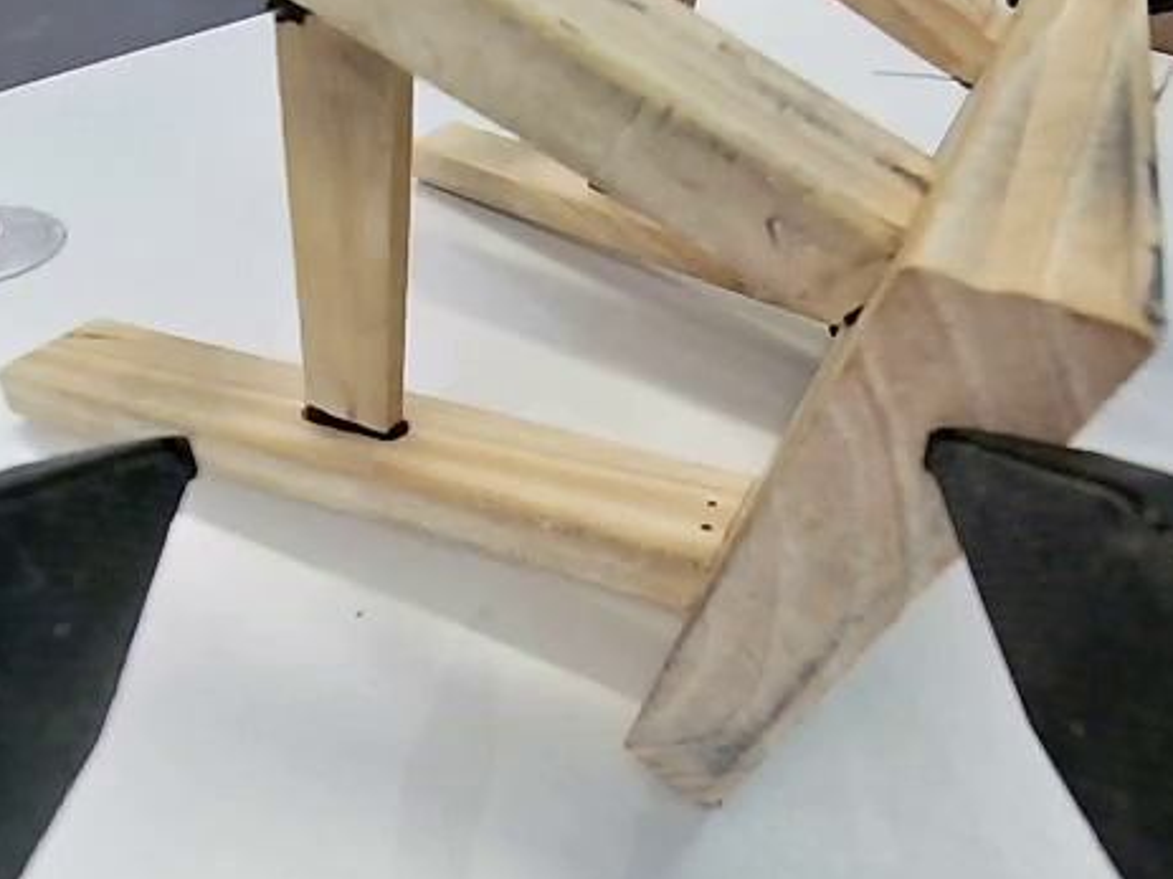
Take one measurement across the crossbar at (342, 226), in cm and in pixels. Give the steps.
Physical size ~ 2.9 cm
Edges: (292, 226), (409, 226)
Size in the image = 409 - 292 = 117 px
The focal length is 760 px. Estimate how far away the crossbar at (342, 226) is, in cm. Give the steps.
Depth = focal length * physical size / size in the image = 760 * 2.9 / 117 = 18.8 cm
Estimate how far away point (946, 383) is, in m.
0.093
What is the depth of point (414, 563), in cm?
21.8
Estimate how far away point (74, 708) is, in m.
0.074
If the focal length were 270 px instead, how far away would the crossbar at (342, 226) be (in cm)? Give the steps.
Depth = focal length * physical size / size in the image = 270 * 2.9 / 117 = 6.7 cm
